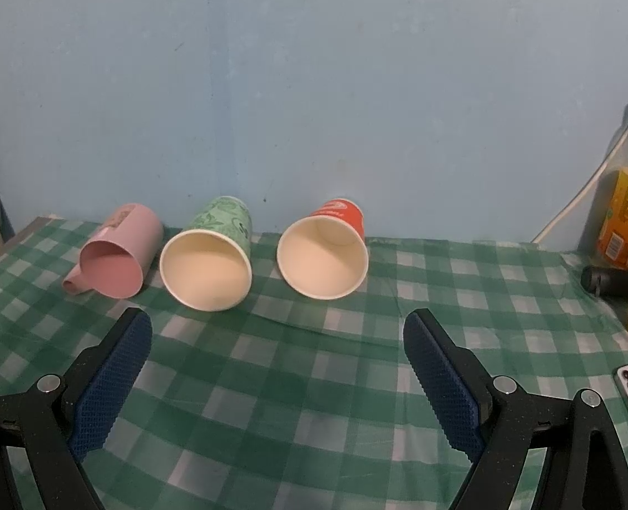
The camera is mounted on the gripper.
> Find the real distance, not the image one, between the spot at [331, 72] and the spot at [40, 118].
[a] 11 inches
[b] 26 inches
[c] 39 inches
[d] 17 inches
[d]
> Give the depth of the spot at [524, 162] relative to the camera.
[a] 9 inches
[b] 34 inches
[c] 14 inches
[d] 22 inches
[c]
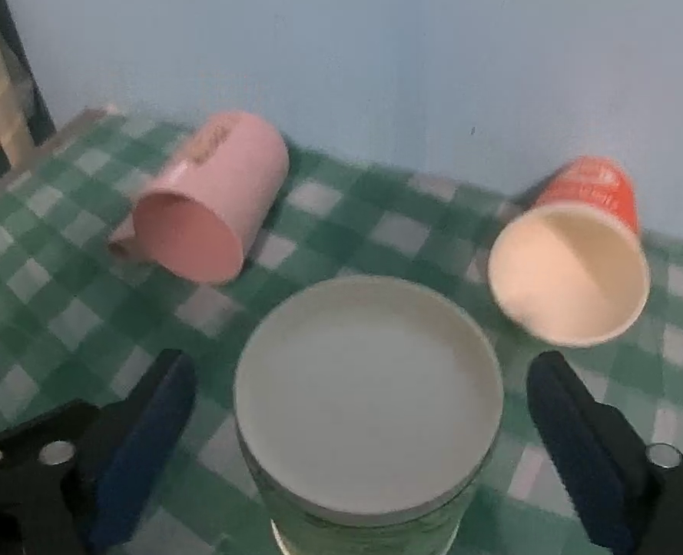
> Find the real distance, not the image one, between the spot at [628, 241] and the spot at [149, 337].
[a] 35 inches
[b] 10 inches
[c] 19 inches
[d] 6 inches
[b]
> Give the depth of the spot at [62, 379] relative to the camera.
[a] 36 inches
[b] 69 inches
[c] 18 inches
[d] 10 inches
[d]
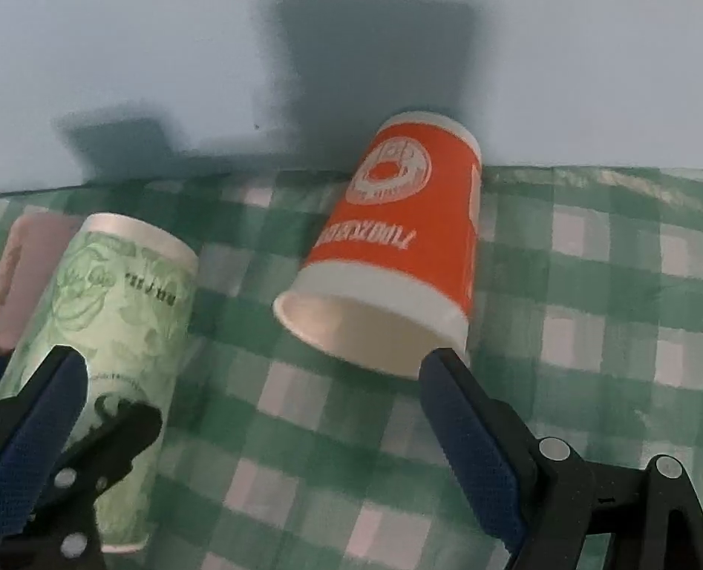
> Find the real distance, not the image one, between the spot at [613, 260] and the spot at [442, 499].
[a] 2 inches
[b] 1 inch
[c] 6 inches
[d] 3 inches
[c]
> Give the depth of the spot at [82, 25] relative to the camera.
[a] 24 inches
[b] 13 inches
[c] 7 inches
[c]
